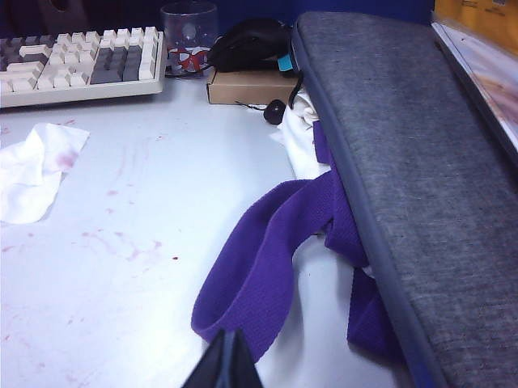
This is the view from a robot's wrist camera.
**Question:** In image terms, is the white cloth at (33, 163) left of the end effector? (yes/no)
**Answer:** Yes.

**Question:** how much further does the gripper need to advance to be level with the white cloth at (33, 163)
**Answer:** 0.268 m from the fingertips.

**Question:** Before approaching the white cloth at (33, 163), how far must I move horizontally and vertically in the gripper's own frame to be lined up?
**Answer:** The gripper should go 0.230 m to the left and 0.089 m down.

